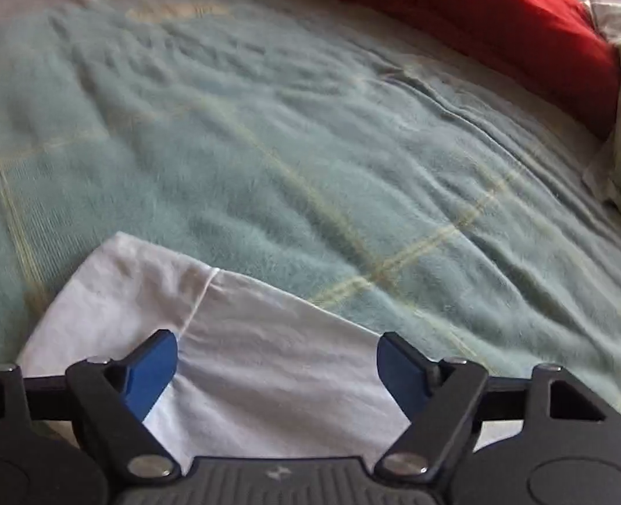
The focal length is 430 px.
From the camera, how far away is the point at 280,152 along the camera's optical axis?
260mm

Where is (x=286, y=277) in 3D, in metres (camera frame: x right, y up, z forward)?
(-0.011, -0.011, 0.195)

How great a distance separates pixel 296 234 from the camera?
0.21 metres

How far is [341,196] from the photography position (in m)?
0.25

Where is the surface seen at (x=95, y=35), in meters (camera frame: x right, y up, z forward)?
(-0.199, 0.203, 0.332)

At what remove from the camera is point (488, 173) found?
0.31m

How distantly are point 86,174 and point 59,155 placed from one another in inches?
1.07

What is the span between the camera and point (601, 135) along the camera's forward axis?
0.46 metres

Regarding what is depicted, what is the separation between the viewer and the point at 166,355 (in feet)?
0.41

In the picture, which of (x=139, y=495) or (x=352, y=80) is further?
(x=352, y=80)

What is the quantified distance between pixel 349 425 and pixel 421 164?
0.656 feet

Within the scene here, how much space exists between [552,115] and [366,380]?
1.491 ft

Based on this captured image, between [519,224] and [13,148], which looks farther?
[519,224]

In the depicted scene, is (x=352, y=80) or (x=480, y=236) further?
(x=352, y=80)

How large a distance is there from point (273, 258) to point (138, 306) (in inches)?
2.67

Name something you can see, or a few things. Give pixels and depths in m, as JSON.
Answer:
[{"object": "sleeve", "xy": [190, 310], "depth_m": 0.166}]

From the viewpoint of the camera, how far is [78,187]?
20.0 centimetres

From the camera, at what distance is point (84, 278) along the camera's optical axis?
0.16 m
